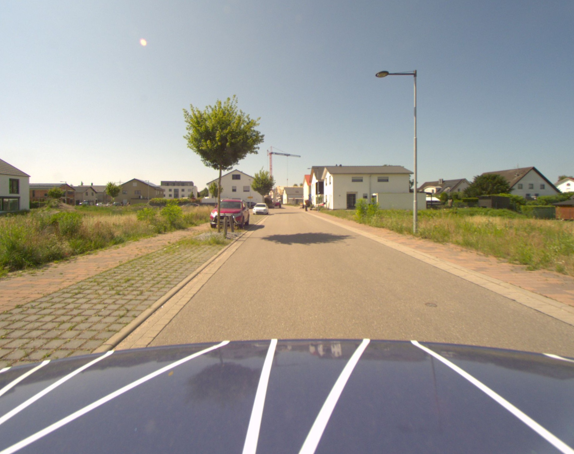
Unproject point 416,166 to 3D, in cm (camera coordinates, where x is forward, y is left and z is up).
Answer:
(1066, -501, 236)

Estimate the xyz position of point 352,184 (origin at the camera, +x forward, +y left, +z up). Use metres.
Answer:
(42.52, -10.15, 6.73)

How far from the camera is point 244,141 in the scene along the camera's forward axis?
10829 mm

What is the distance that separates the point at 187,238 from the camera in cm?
1143

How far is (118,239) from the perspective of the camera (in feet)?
30.9

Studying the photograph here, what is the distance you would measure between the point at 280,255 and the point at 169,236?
6.32 metres

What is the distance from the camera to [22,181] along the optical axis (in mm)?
41928

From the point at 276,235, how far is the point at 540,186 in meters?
82.2

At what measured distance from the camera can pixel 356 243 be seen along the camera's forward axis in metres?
10.2

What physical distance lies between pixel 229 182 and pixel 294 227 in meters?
49.2

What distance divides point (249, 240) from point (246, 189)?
5384 centimetres

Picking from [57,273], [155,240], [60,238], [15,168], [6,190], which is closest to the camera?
[57,273]

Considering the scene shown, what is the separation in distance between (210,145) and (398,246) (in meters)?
7.92

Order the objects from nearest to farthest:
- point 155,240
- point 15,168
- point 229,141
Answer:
point 229,141 < point 155,240 < point 15,168

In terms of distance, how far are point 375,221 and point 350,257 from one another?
25.5ft

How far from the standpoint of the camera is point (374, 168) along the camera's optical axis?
146 feet

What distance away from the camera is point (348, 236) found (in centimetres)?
1235

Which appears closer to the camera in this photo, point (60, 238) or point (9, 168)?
point (60, 238)

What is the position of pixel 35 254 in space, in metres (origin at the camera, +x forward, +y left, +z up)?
(6.35, 6.04, -0.66)

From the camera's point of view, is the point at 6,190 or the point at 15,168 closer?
the point at 6,190

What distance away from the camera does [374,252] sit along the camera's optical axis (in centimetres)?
853

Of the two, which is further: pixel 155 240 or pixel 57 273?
pixel 155 240

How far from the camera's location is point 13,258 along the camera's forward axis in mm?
5767
